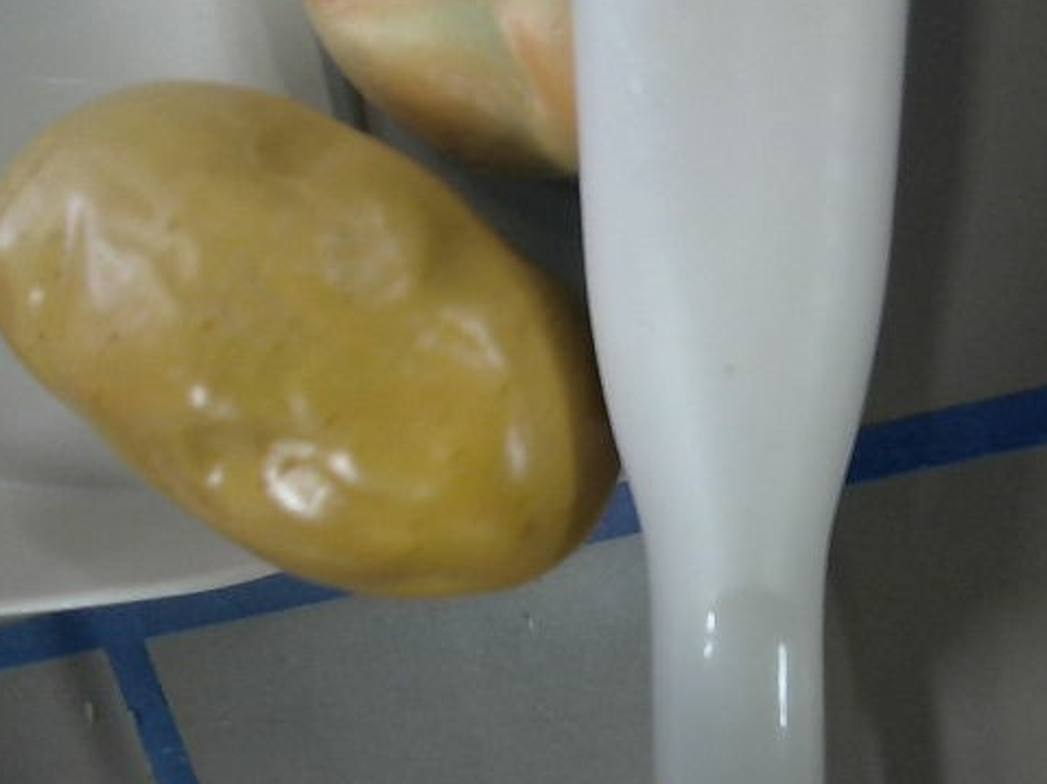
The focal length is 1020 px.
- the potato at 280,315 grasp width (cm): 6
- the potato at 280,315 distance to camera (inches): 5
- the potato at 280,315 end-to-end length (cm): 9
